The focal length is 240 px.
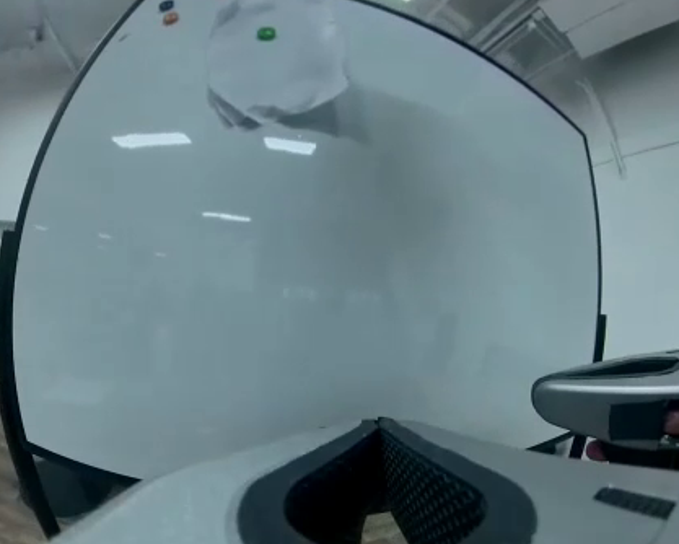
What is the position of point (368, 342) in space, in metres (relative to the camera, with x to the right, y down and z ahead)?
(0.038, 0.093, 0.310)

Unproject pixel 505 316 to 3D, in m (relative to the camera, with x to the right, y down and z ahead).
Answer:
(0.286, 0.073, 0.363)

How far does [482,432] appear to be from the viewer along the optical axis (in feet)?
1.08

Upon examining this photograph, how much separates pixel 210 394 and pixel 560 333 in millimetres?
649

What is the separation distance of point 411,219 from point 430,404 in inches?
10.94

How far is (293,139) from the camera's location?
0.32 meters

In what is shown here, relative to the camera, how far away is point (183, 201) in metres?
0.28

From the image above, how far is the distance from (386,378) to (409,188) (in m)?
0.28

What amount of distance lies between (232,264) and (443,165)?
344 mm

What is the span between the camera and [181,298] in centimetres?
27.0

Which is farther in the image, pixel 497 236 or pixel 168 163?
pixel 497 236

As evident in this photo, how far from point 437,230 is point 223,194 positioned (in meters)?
0.29

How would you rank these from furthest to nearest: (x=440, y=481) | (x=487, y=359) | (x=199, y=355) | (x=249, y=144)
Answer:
(x=487, y=359), (x=249, y=144), (x=199, y=355), (x=440, y=481)

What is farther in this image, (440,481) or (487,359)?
(487,359)

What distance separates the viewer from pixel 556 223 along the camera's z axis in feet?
1.38

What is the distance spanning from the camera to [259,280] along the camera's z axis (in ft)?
0.95

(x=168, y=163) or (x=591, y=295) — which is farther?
(x=591, y=295)

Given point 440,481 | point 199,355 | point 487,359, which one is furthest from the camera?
point 487,359

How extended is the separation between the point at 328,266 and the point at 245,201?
0.13m

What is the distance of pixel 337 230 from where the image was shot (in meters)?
0.32

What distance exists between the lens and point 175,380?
0.842 ft

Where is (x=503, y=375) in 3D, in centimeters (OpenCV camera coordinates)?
(28.8, 17.9, 35.2)

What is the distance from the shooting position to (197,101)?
0.959 feet
